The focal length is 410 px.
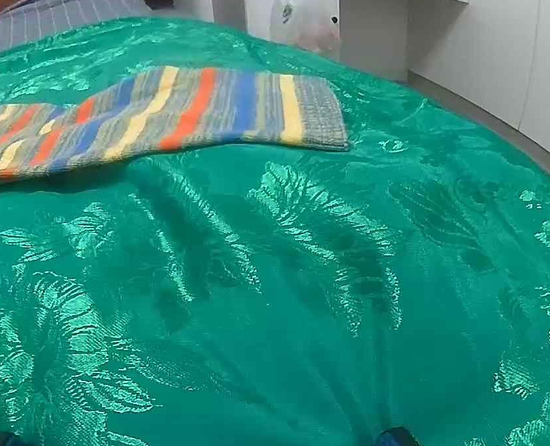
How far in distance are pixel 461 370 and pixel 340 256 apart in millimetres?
54

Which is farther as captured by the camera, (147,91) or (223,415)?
(147,91)

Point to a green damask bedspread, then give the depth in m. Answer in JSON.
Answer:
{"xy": [258, 295], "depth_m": 0.123}

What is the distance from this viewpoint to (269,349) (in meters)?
0.107

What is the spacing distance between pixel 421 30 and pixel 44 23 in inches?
79.96

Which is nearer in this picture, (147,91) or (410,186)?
(410,186)

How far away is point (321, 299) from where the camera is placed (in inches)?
4.76

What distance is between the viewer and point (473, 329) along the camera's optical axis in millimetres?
110

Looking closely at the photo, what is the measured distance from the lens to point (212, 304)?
0.391ft

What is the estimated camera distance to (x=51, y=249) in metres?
0.141

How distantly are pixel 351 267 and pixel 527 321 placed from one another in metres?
0.063

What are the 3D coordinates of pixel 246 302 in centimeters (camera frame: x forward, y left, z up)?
(12.0, 0.8, -2.4)

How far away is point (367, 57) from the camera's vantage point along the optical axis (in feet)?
7.506

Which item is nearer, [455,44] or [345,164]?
[345,164]

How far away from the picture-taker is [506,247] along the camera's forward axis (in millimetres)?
139

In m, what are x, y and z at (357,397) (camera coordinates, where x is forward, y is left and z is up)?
(0.095, -0.022, -0.043)

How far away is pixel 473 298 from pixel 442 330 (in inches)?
0.74

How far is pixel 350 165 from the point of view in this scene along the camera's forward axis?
17.8cm
